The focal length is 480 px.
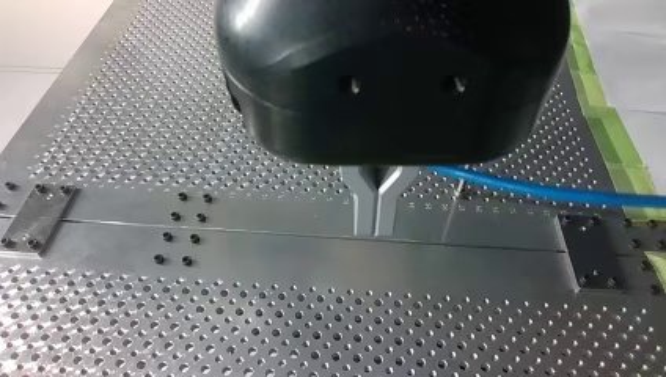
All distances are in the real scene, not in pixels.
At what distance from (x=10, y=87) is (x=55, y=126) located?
136 millimetres

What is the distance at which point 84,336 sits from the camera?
1.515ft

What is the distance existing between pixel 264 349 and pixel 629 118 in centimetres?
60.0

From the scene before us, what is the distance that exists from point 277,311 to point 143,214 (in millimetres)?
206

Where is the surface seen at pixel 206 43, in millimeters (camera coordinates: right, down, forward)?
(-219, -266, 795)

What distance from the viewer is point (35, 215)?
0.549 m

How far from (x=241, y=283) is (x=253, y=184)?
0.464 ft

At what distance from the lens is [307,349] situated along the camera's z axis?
45.7 centimetres

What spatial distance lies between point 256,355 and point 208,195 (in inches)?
8.44

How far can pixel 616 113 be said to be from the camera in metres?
0.693

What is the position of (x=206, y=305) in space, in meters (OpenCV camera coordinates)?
(-0.134, 0.104, 0.485)

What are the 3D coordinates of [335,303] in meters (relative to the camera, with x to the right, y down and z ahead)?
(-0.003, 0.103, 0.489)

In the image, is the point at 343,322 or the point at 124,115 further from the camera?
the point at 124,115

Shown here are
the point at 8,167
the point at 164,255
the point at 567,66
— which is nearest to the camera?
the point at 164,255

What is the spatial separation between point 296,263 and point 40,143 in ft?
1.291

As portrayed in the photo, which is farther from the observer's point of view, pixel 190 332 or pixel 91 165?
pixel 91 165

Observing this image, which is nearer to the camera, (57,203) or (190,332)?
(190,332)

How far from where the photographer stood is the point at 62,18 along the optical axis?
0.840m

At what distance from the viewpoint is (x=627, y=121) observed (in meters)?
0.683

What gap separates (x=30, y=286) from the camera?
495mm

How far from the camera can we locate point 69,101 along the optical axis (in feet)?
2.267

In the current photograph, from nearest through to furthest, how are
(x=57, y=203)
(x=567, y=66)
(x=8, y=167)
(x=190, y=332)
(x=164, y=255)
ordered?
(x=190, y=332), (x=164, y=255), (x=57, y=203), (x=8, y=167), (x=567, y=66)

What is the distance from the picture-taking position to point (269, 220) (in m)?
0.557
